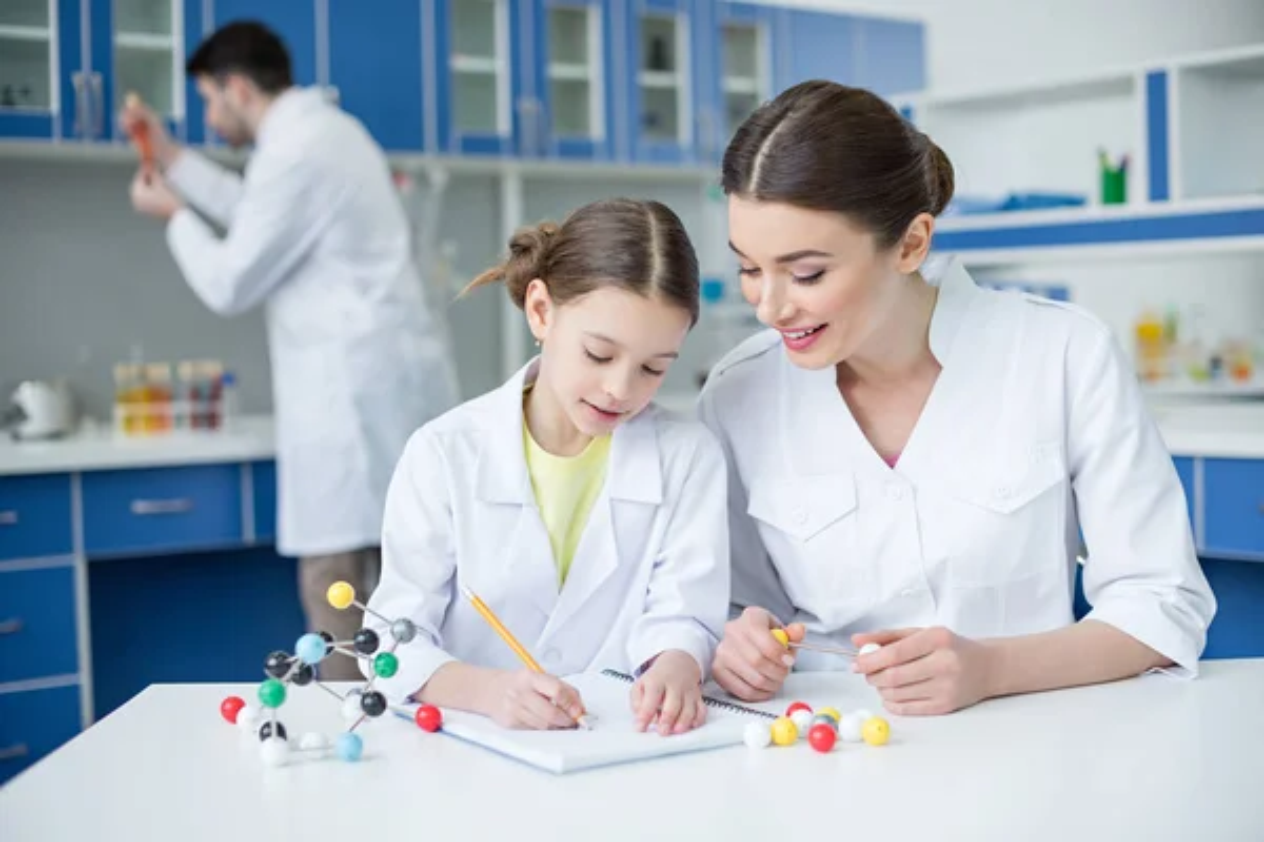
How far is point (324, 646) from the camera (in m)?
1.24
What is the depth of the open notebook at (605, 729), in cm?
120.5
